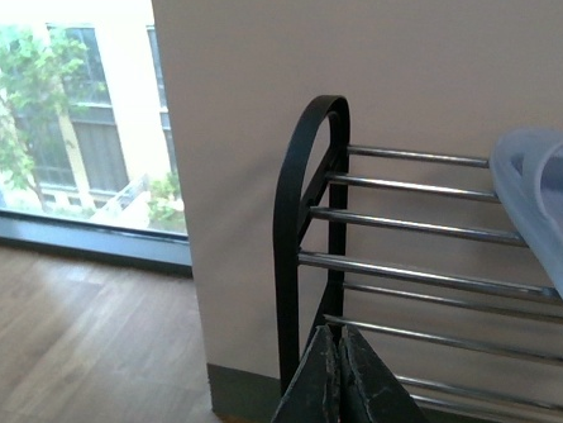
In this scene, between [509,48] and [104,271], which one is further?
[104,271]

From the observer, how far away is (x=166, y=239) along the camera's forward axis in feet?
3.984

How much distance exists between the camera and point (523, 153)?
0.341 m

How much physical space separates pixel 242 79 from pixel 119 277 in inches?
30.39

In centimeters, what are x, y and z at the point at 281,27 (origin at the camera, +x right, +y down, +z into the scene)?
(0.0, -16.9, 46.9)

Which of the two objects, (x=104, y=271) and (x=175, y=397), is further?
(x=104, y=271)

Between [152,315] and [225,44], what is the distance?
2.250 ft

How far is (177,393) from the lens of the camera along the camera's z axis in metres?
0.855

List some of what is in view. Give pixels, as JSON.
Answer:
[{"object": "shoe rack", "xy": [309, 198]}]

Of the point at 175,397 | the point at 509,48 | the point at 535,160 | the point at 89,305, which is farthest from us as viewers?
the point at 89,305

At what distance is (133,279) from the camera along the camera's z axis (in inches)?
44.79

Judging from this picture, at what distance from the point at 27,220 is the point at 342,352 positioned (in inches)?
54.79

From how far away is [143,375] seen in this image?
2.936 ft

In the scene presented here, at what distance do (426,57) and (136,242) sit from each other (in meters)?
0.922

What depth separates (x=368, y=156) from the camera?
0.492 metres

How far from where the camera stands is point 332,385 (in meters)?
0.078

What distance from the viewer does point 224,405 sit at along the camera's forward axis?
79.4 centimetres

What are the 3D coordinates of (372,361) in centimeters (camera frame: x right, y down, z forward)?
(1.5, 2.5, 8.4)
